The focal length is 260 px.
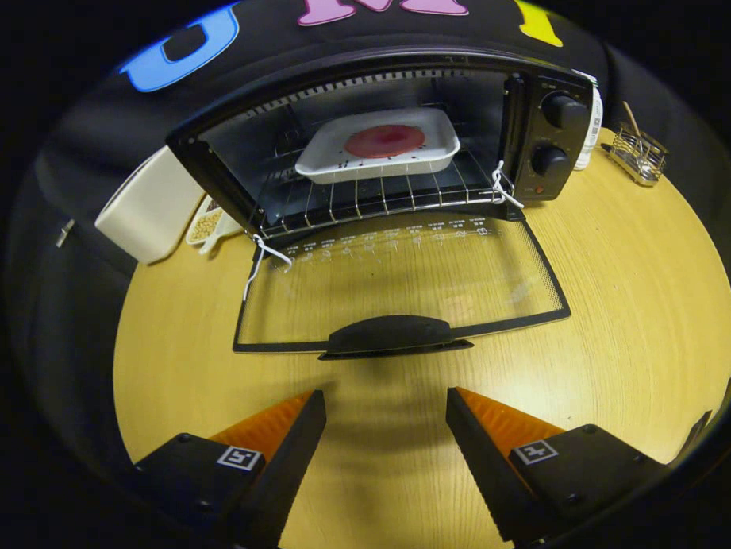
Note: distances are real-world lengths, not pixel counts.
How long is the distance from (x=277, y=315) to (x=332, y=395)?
4.46 inches

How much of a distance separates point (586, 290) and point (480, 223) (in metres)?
0.14

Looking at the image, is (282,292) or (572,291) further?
(282,292)

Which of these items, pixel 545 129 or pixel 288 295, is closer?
pixel 545 129

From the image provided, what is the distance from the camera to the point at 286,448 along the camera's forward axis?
0.08 metres

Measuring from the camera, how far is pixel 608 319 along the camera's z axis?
0.17 m

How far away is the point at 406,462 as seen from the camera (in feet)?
0.54

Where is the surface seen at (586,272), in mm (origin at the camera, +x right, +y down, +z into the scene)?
(228, -6, 199)

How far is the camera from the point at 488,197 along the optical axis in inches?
8.32

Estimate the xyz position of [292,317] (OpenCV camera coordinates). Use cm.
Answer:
(-7.7, 5.0, 26.1)

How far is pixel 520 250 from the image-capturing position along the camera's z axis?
0.23 meters

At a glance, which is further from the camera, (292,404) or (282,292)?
(282,292)

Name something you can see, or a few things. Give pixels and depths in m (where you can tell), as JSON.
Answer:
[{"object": "wooden table", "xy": [625, 310]}, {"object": "wire rack", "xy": [379, 199]}, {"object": "white bottle", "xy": [592, 131]}, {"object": "black handle", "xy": [391, 335], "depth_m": 0.220}, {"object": "wire holder", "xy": [637, 155]}, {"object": "white tray", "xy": [379, 147], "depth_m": 0.229}]

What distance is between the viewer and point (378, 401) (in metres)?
0.20

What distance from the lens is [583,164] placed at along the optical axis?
0.25 m

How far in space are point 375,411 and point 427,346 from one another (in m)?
0.08

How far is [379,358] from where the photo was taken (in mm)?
219

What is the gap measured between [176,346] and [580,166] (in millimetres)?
660
